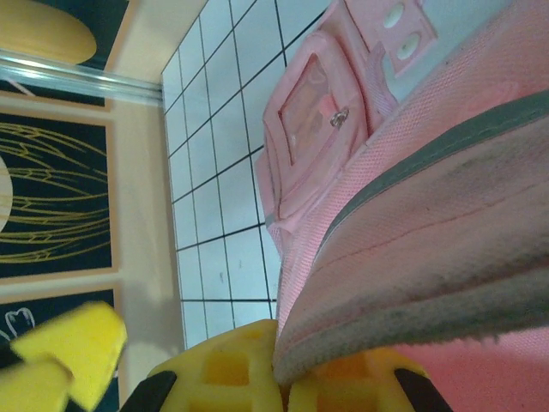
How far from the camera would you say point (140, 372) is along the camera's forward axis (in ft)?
2.222

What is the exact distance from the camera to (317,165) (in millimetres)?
244

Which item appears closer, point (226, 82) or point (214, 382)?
point (214, 382)

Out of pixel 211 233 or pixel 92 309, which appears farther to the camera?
pixel 211 233

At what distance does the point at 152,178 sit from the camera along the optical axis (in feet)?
2.528

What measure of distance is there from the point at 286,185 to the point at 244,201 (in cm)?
21.7

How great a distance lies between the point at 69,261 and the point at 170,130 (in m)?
0.326

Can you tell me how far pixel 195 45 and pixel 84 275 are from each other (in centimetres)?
48.8

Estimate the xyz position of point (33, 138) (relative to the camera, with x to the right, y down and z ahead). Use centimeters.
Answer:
(-46.9, -13.8, 65.4)

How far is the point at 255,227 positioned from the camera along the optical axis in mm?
467

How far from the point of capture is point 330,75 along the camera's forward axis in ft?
0.819

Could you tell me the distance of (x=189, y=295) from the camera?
0.650 metres

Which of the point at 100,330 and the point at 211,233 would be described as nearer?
the point at 100,330

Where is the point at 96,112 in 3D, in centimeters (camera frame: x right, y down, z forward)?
(-38.7, -21.1, 73.2)

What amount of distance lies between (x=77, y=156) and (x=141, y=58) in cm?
24.2

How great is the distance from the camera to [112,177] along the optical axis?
72.4 centimetres

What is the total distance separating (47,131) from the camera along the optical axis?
0.670 m

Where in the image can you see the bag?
(446, 190)
